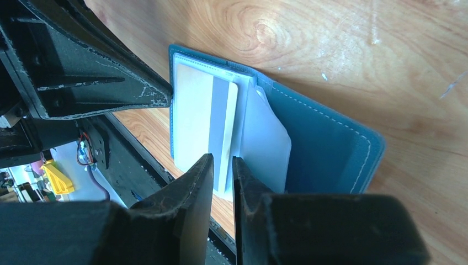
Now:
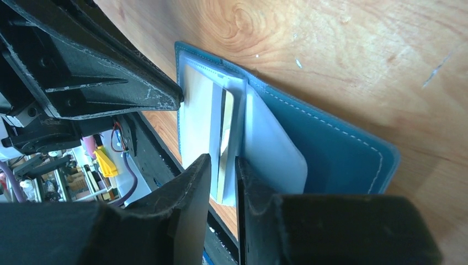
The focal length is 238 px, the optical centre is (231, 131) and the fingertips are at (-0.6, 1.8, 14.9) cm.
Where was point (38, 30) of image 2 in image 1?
[39, 27]
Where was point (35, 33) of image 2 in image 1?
[30, 30]
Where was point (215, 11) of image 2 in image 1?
[232, 25]
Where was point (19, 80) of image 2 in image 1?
[9, 78]
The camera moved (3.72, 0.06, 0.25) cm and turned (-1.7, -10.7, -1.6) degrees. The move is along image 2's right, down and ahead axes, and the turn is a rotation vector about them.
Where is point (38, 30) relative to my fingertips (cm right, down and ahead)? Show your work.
Match in image 1: (39, 27)
Lens distortion: small
Corrected for the turn = (39, 27) rotated by (1.7, 10.7, 1.6) degrees = (104, 27)
Parallax in x = 104 - 38 = 66 px
Pixels from centre = 104 - 231 = -127 px
Depth = (focal length · move right - pixels from centre · move ahead) / parallax = (238 · 3.72 - (-127) · 0.25) / 66 = (885.36 - (-31.75)) / 66 = 917.11 / 66 = 13.9 cm
Right of the camera ≈ -11.5 cm
Down from the camera ≈ -6.0 cm
From the fingertips = (right, down, depth) - fingertips = (-11.5, -6.0, 13.9) - (-0.6, 1.8, 14.9) = (-10.9, -7.8, -1.0) cm
Between the fingers? no
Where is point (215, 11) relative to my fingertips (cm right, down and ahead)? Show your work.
Match in image 1: (232, 25)
Lens distortion: small
Corrected for the turn = (232, 25) rotated by (1.7, 10.7, 1.6) degrees = (281, 15)
Parallax in x = 281 - 215 = 66 px
Pixels from centre = 281 - 231 = 50 px
Depth = (focal length · move right - pixels from centre · move ahead) / parallax = (238 · 3.72 - 50 · 0.25) / 66 = (885.36 - 12.5) / 66 = 872.86 / 66 = 13.2 cm
Right of the camera = (x - centre x) · depth / focal length = (215 - 231) · 13.2 / 238 = -0.9 cm
Down from the camera = (y - centre y) · depth / focal length = (11 - 131) · 13.2 / 238 = -6.7 cm
From the fingertips = (right, down, depth) - fingertips = (-0.9, -6.7, 13.2) - (-0.6, 1.8, 14.9) = (-0.3, -8.5, -1.7) cm
Between the fingers? no
